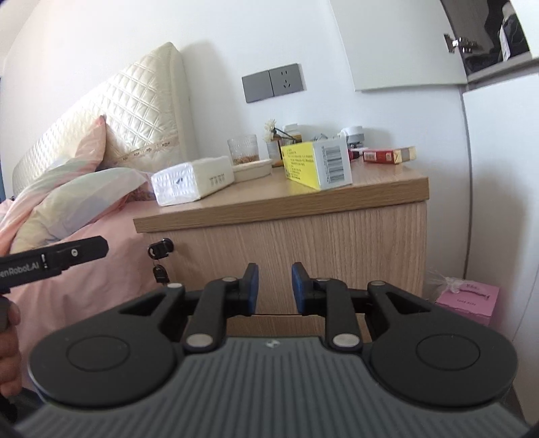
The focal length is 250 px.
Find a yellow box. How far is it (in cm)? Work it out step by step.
Location: (319, 164)
Edge pixels: (313, 142), (320, 189)
Apparent size = sqrt((320 - 313)^2 + (189 - 142)^2) = 48 px
Physical size: about 4.9 cm
Distance from the camera = focal length * physical size / apparent size = 250 * 4.9 / 48 = 25.5 cm
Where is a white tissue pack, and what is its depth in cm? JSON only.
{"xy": [189, 181], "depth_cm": 35.2}
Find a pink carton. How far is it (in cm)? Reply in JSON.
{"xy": [474, 300], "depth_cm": 41.0}
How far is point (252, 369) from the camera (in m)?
0.047
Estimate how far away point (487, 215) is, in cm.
49.3
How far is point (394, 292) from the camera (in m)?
0.081
